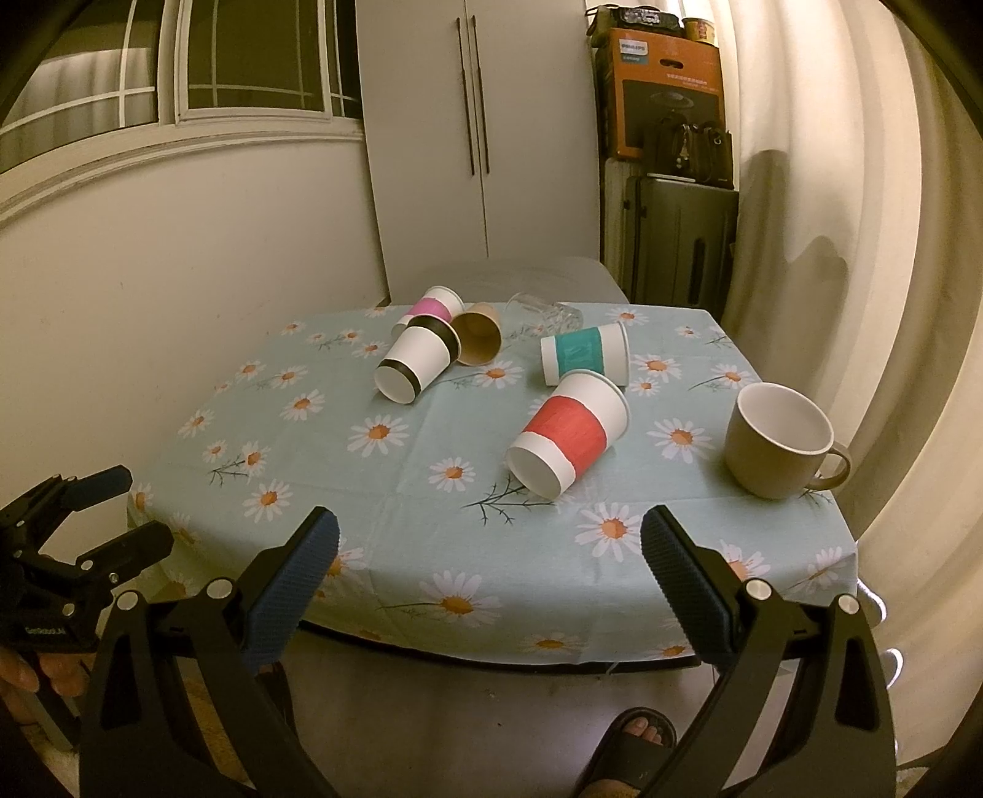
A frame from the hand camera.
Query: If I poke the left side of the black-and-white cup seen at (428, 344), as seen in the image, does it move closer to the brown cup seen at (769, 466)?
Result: yes
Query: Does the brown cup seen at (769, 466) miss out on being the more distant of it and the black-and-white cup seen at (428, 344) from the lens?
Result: yes
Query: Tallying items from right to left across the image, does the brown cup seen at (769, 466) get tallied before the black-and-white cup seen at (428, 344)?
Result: yes
